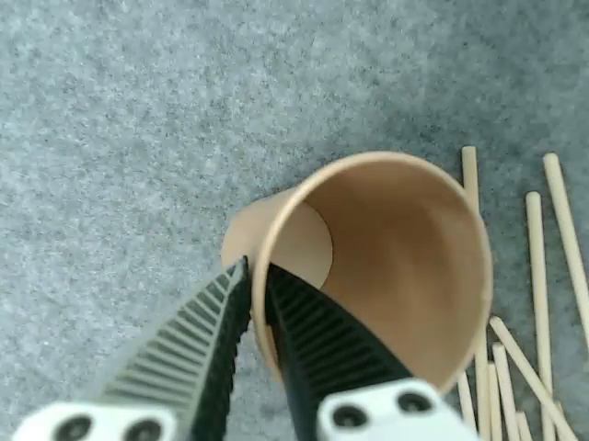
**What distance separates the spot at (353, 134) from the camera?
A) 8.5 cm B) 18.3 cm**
B

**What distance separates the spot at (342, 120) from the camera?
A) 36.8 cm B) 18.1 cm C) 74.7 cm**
B

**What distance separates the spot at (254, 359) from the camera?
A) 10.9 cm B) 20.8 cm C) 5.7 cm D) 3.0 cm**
B

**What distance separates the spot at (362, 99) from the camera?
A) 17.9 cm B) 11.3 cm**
A

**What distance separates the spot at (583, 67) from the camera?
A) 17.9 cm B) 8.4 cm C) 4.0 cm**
A

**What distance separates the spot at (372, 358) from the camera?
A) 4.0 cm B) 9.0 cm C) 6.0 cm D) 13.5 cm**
B

